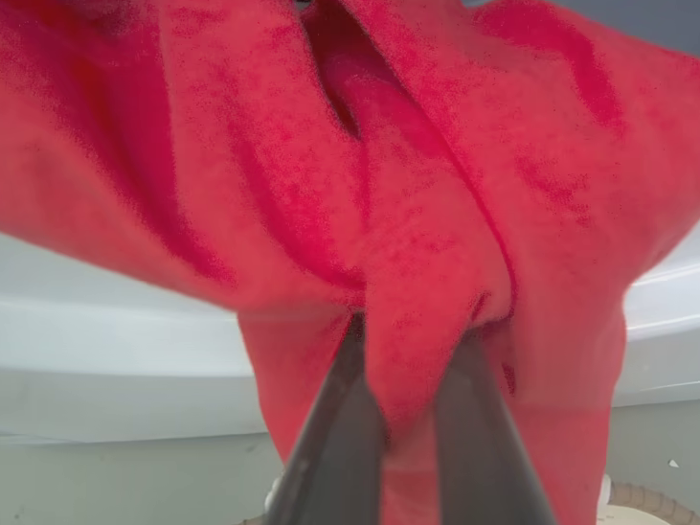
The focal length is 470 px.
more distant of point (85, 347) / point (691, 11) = point (85, 347)
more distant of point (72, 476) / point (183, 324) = point (72, 476)
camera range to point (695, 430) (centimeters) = 37.6
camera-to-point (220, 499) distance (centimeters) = 40.3
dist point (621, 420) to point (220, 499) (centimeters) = 34.1
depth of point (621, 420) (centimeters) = 38.6
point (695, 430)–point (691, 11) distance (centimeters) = 40.4
